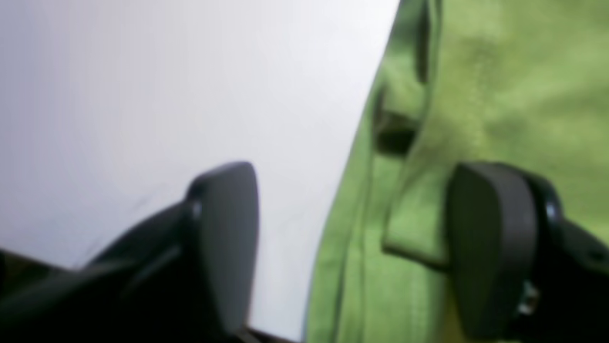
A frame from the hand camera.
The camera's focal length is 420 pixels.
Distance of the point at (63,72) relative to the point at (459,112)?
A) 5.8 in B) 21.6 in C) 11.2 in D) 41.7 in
A
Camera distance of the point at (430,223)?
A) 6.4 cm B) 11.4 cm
B
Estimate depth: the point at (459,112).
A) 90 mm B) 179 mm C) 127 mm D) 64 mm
C
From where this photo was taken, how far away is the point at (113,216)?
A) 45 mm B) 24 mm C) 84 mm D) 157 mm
D
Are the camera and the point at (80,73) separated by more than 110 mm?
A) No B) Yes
B
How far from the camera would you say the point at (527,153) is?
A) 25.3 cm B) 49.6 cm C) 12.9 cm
C
